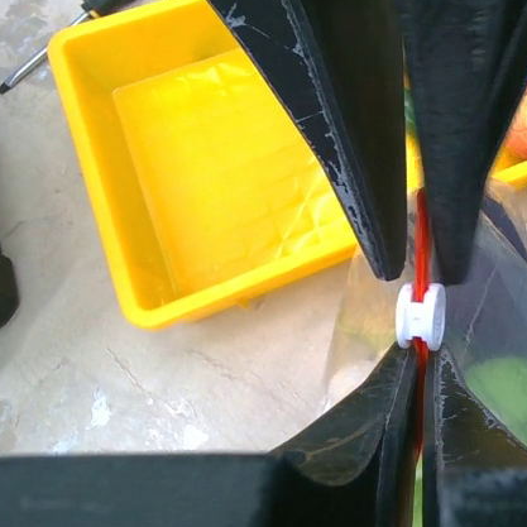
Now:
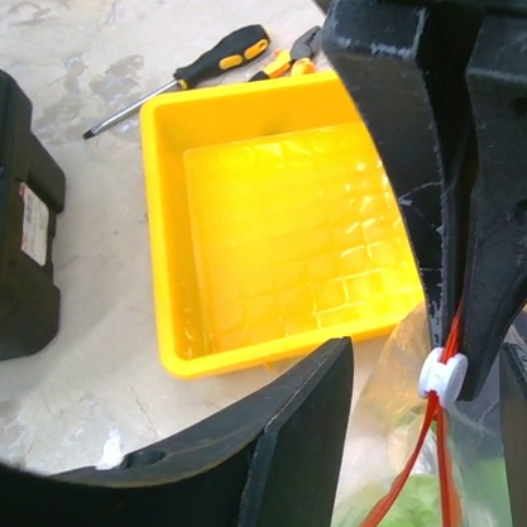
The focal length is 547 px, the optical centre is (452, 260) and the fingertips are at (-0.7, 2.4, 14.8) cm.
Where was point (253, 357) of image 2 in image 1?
[222, 295]
